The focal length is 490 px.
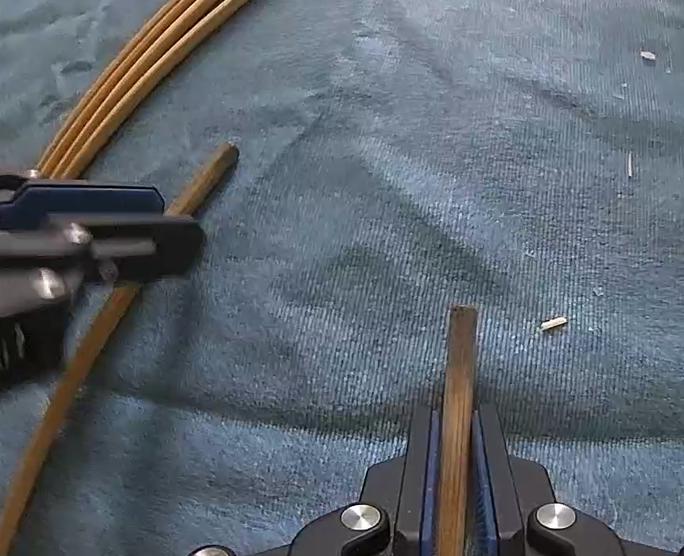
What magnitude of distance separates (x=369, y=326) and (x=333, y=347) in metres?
0.01

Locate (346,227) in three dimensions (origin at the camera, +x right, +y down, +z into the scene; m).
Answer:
(0.001, -0.015, 0.149)

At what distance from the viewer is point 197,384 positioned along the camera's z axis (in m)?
0.14

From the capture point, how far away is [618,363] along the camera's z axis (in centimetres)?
11.7

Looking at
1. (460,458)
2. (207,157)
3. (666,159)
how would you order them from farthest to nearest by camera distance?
(207,157), (666,159), (460,458)

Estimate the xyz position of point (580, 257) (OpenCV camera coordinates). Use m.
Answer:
(0.069, -0.006, 0.131)

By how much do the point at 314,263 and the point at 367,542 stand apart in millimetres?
91

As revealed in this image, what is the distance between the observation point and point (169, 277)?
0.519ft

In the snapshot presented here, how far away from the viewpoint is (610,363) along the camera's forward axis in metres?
0.12

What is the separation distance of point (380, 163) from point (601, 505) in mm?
122

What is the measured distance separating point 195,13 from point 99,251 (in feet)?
0.45

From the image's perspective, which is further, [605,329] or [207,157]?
[207,157]

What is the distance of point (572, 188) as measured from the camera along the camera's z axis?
0.453 ft

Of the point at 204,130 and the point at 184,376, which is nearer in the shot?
the point at 184,376

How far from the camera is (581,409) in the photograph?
11.7 cm

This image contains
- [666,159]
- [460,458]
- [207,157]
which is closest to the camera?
[460,458]

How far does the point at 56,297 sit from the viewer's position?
0.09m

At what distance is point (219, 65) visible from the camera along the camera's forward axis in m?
0.19

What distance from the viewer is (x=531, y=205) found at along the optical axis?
5.46 inches

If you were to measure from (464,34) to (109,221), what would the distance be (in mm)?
139

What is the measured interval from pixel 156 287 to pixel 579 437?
14.0 cm

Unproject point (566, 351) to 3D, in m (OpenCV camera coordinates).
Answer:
(0.061, 0.020, 0.123)

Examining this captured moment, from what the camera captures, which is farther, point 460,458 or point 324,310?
point 324,310
